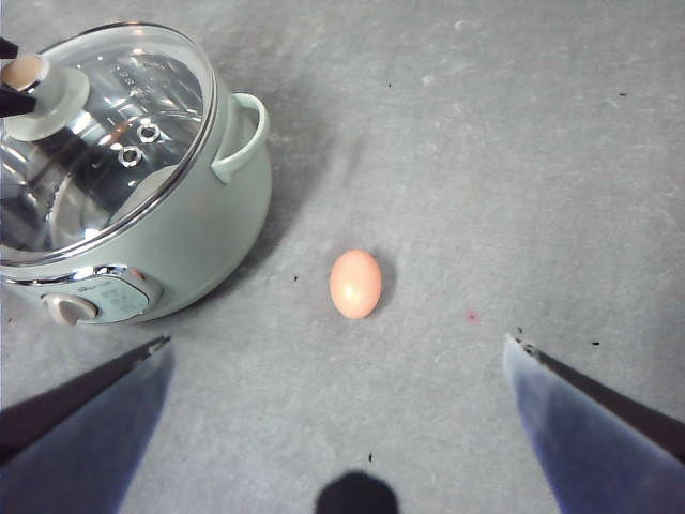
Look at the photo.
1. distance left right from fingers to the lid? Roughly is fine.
22 cm to the left
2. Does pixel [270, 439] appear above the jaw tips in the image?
no
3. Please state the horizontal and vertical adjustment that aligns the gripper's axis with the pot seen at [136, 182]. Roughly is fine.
21 cm to the left and 3 cm down
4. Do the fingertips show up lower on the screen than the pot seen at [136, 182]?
yes
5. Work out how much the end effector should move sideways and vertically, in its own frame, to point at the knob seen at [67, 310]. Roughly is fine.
21 cm to the left and 10 cm down
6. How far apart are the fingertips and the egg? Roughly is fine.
26 cm
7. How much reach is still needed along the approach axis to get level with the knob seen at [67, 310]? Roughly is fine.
22 cm
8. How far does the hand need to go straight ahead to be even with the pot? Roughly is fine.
37 cm
